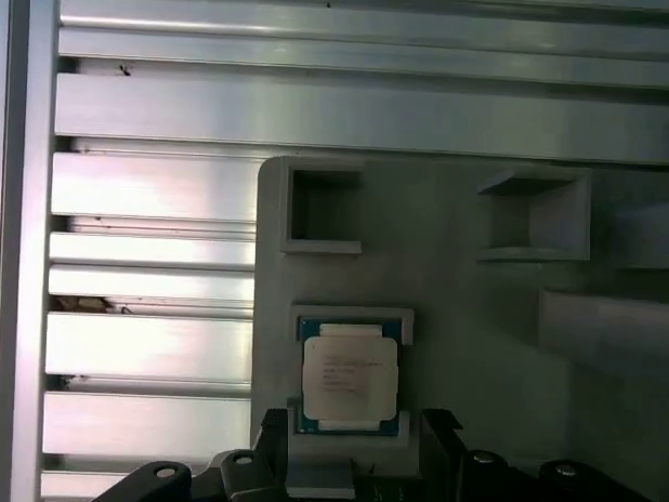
distance from camera to point (x=50, y=122): 21 cm
distance from camera to point (x=449, y=354): 21 cm
distance from camera to point (x=158, y=187): 21 cm
distance from camera to point (x=393, y=299): 21 cm
